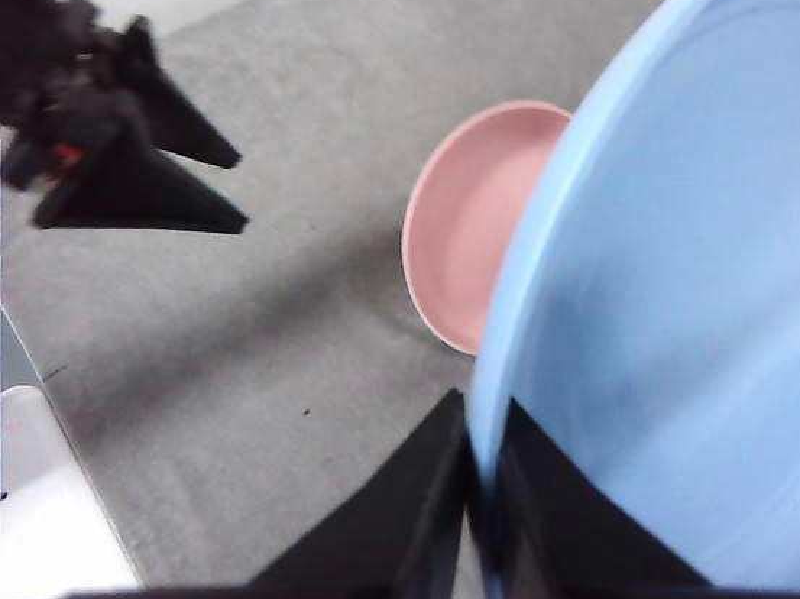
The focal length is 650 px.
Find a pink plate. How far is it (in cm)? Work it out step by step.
Position in the image: (473, 184)
Edge pixels: (424, 320), (512, 101)
Span in the image = √((512 - 424)² + (320 - 101)²) = 236 px
Physical span ≈ 17.6 cm
Distance = focal length · physical span / span in the image = 650 · 17.6 / 236 = 48.5 cm
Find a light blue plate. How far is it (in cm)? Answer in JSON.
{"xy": [709, 314], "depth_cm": 17.6}
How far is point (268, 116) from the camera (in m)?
0.692
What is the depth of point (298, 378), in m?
0.537
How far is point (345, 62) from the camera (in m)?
0.736
